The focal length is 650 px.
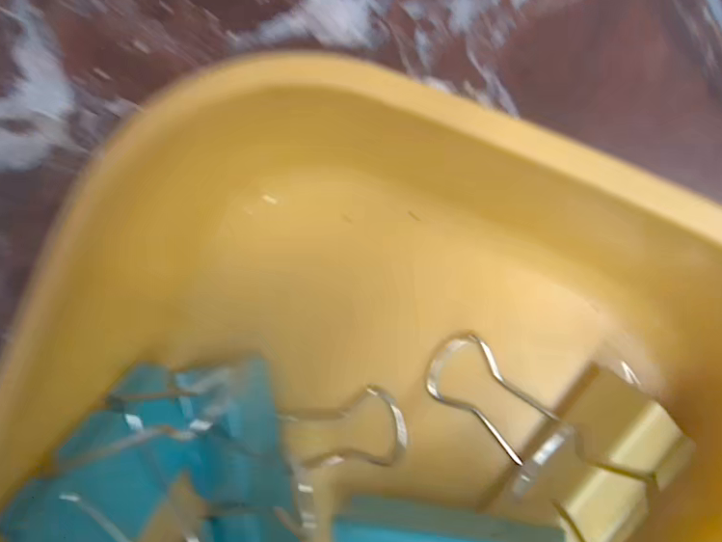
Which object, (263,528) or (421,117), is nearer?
(421,117)

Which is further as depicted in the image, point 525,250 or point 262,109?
point 525,250

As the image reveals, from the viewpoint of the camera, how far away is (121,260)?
0.141 metres

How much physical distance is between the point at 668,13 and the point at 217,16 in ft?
0.413

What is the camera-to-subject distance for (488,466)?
183 mm

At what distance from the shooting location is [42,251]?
0.191 meters

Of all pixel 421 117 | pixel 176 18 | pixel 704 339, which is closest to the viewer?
pixel 421 117

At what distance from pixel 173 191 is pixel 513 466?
0.112 metres

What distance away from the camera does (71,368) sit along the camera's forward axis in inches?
5.50

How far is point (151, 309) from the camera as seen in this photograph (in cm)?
16.7

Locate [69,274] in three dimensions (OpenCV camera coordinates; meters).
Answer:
(-0.058, 0.000, 0.124)

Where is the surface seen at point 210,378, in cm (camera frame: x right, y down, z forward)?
(-4.2, 2.7, 17.5)

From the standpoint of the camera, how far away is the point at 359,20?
18.6 centimetres

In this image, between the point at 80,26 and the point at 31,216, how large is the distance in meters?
0.058

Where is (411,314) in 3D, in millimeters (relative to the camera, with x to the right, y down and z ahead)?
(13, 11, 183)

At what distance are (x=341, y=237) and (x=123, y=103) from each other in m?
0.078

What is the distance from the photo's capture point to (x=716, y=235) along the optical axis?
11.8cm

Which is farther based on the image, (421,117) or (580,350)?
(580,350)

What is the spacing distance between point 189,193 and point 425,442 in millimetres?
90

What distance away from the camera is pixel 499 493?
0.183m

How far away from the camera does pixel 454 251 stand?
0.182 m

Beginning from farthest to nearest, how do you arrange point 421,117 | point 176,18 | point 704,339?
point 176,18 > point 704,339 > point 421,117
